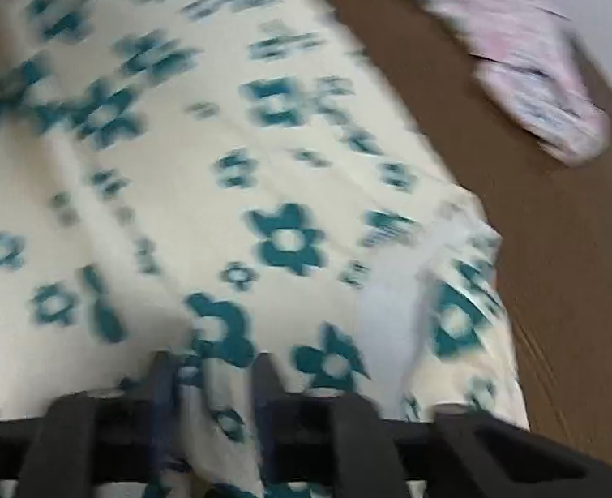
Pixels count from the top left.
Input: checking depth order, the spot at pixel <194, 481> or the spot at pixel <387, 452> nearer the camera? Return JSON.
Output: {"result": "spot at pixel <387, 452>"}
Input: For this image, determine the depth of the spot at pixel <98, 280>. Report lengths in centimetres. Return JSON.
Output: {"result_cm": 18.7}
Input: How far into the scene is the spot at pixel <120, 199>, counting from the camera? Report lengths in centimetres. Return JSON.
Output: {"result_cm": 20.6}
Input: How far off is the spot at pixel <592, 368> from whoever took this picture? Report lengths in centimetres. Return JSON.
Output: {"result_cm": 30.6}
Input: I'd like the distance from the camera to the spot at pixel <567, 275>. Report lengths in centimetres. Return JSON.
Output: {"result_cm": 32.9}
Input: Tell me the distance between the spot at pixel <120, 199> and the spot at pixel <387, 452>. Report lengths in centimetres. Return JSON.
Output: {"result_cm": 15.5}
